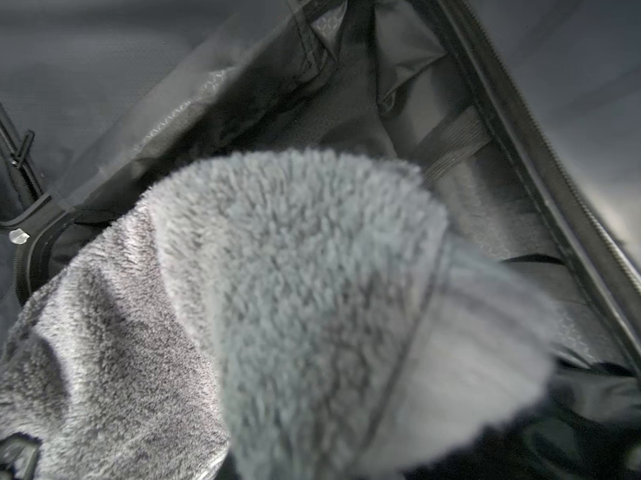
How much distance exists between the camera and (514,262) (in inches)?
6.94

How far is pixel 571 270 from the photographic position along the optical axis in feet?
0.50

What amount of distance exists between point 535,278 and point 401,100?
0.423 ft

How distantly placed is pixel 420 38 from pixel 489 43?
0.126ft

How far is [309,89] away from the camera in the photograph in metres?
0.20

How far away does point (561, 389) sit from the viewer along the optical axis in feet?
0.62

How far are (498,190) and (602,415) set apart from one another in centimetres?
13.5

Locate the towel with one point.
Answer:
(295, 291)

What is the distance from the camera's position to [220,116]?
0.619 ft

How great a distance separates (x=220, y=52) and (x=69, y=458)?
0.21m

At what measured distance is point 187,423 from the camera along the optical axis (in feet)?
0.43

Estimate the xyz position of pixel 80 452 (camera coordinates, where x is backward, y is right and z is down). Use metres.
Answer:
(-0.106, -0.104, 0.086)

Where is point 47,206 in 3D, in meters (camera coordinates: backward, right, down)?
(-0.188, -0.215, -0.025)

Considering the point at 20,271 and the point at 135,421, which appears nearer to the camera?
the point at 135,421

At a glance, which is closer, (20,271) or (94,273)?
(94,273)

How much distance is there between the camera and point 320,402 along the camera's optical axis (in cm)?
6.5

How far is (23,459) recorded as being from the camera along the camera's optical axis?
0.10 metres

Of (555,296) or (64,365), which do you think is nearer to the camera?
(64,365)
